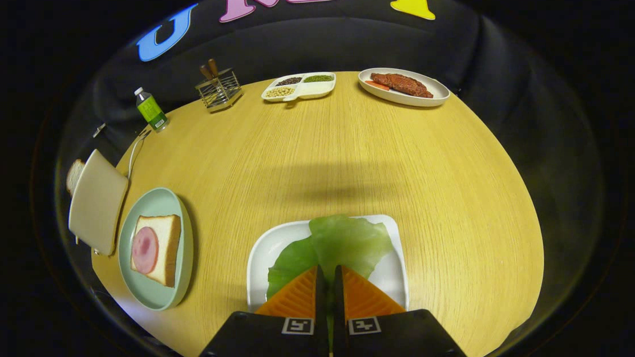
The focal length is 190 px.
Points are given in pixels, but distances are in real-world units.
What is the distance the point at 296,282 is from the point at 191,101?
83.4 cm

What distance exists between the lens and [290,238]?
0.18 meters

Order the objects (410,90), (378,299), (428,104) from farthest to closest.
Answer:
(410,90), (428,104), (378,299)

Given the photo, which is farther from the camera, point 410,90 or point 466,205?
point 410,90

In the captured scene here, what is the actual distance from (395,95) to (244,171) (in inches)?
11.62

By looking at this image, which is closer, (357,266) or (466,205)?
(357,266)

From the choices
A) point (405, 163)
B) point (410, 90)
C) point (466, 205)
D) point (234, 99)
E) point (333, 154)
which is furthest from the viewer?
point (234, 99)

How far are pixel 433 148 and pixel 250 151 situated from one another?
0.28m

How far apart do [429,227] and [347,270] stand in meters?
0.10

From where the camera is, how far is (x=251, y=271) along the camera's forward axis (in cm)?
15.3

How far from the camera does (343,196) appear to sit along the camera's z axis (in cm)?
20.5

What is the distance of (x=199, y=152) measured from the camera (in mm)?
310

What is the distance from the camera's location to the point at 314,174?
0.23 metres

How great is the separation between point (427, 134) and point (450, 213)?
15.4 centimetres

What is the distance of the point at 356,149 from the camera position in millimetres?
249

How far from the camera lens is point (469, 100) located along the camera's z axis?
0.53 m

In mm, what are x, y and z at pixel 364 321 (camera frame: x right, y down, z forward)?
(19, 72, 56)

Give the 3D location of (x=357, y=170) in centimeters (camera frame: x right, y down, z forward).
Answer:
(4.8, -1.1, 22.5)

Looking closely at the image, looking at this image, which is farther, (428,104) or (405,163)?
(428,104)

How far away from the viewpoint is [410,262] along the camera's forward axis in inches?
5.72

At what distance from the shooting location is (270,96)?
36.7 centimetres

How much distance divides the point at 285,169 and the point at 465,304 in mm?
286

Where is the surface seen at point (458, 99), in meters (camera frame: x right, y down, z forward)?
(0.339, -0.239, 0.323)
